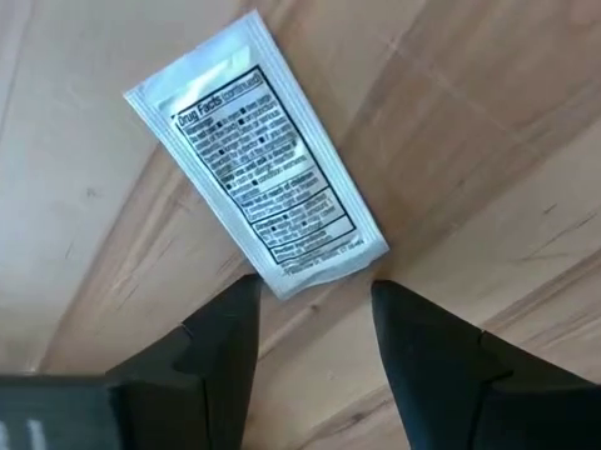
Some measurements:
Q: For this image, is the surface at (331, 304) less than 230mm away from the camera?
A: yes
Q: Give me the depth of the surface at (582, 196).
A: around 91mm
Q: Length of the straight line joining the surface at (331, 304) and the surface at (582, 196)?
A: around 63mm
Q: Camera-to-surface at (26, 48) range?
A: around 70mm
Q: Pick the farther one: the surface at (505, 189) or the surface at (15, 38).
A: the surface at (505, 189)
